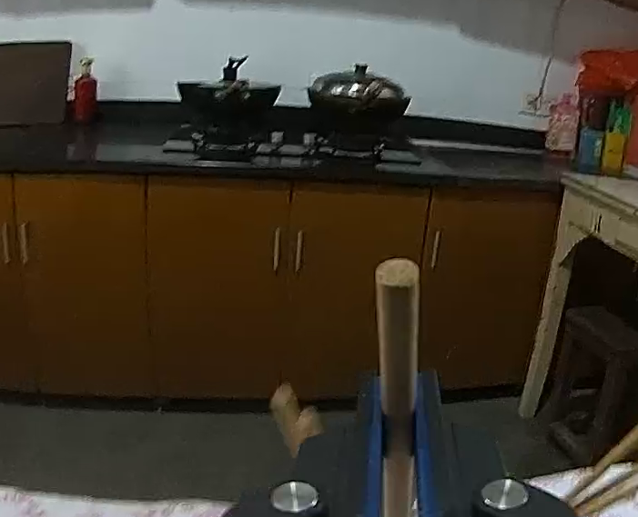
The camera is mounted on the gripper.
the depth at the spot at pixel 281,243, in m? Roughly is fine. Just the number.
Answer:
1.5
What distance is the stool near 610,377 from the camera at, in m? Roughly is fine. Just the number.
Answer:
1.3
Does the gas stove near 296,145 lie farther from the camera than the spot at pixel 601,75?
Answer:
no
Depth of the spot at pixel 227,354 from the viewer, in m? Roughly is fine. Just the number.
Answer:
1.6
